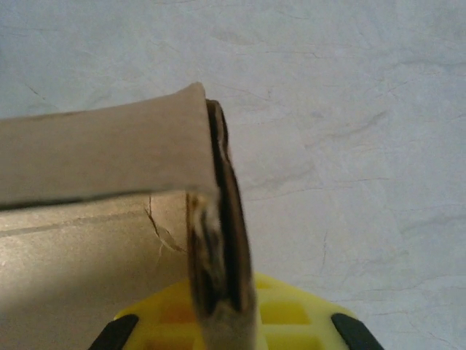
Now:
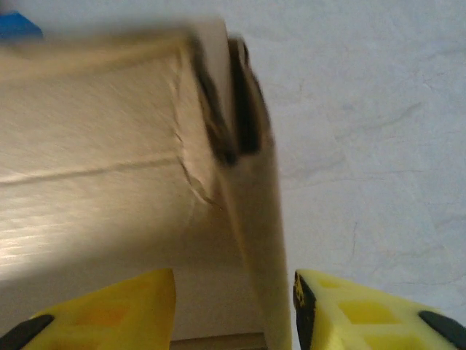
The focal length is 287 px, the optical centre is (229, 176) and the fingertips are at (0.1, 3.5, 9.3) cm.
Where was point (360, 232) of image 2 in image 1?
[330, 242]
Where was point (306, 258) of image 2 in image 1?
[277, 271]
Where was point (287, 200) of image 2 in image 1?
[258, 212]
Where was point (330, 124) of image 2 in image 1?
[300, 132]
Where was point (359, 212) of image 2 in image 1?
[329, 221]
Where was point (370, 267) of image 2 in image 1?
[341, 276]
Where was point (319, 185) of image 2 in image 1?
[289, 195]
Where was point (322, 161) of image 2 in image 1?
[292, 170]
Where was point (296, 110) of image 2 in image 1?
[265, 117]
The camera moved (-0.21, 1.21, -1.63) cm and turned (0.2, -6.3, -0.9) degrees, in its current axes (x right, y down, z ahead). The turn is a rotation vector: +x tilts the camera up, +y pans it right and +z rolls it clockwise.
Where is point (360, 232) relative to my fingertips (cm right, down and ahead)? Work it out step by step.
In image 1: (330, 242)
Lens distortion: small
With the camera's turn undone = (330, 242) rotated by (-0.2, 6.3, 0.9) degrees = (366, 248)
Disparity in y = 248 - 232 = 16 px
Pixels from centre = 248 - 176 = 72 px
Depth = (focal length * move down - pixels from centre * move ahead) / disparity = (287 * 1.21 - 72 * (-1.63)) / 16 = (347.27 - (-117.36)) / 16 = 464.63 / 16 = 29.0 cm
Right of the camera: about 13.4 cm
Down from the camera: about 5.8 cm
From the fingertips = (right, down, depth) - fingertips = (13.4, 5.8, 29.0) - (0.1, 3.5, 9.3) = (13.3, 2.3, 19.7) cm
Would the fingertips close on that exact spot? no
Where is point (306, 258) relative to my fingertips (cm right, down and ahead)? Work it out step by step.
In image 1: (277, 271)
Lens distortion: small
With the camera's turn undone = (277, 271) rotated by (-0.2, 6.3, 0.9) degrees = (309, 275)
Disparity in y = 275 - 258 = 17 px
Pixels from centre = 275 - 176 = 99 px
Depth = (focal length * move down - pixels from centre * move ahead) / disparity = (287 * 1.21 - 99 * (-1.63)) / 17 = (347.27 - (-161.37)) / 17 = 508.64 / 17 = 29.9 cm
Right of the camera = (x - centre x) * depth / focal length = (306 - 229) * 29.9 / 287 = 8.0 cm
Down from the camera = (y - centre y) * depth / focal length = (258 - 176) * 29.9 / 287 = 8.5 cm
From the fingertips = (right, down, depth) - fingertips = (8.0, 8.5, 29.9) - (0.1, 3.5, 9.3) = (7.9, 5.0, 20.6) cm
Would the fingertips close on that exact spot? no
